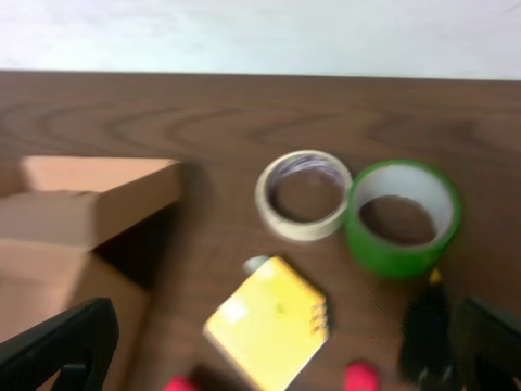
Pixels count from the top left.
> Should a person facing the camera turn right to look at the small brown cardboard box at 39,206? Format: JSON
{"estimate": "yes"}
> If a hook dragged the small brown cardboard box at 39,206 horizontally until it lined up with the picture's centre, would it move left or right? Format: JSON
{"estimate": "right"}
